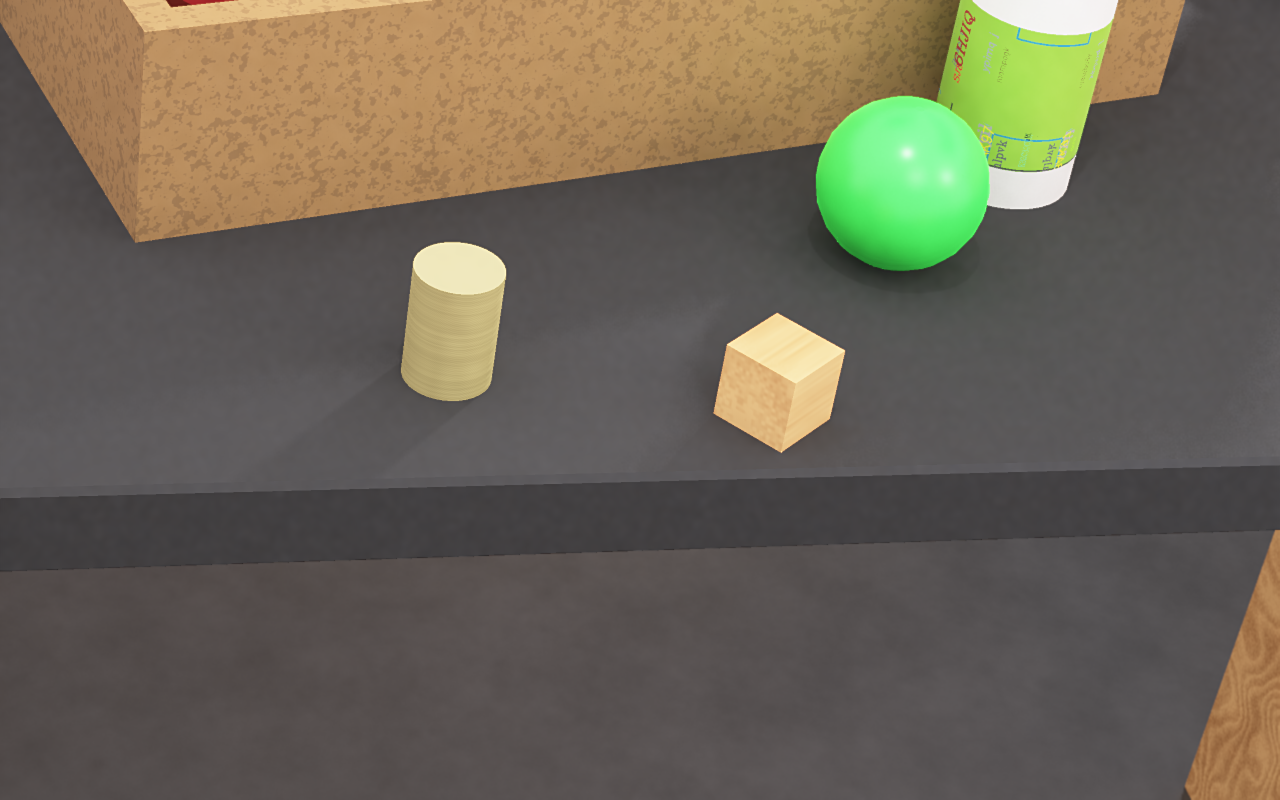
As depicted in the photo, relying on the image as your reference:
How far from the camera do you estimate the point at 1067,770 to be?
1.88 metres

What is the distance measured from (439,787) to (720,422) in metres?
0.98

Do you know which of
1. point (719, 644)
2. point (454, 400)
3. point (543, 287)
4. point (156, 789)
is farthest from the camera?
point (719, 644)

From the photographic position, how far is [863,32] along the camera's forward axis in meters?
0.97

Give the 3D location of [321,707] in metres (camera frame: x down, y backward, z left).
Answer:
(0.200, -1.825, 0.207)

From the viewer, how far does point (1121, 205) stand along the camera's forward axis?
98.4cm

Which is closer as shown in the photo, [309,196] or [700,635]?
[309,196]

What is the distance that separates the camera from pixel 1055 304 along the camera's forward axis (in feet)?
3.04

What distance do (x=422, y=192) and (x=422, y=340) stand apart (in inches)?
4.22

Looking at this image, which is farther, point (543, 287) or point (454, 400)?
point (543, 287)

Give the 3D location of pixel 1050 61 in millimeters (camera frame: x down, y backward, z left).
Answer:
(-113, -938, -137)

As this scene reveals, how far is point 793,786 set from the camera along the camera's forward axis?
182.9cm

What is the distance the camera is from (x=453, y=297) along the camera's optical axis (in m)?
0.81

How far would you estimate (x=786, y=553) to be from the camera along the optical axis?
2025 millimetres

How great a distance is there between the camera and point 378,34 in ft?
2.87

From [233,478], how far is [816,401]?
0.18 meters

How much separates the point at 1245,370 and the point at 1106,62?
0.555ft
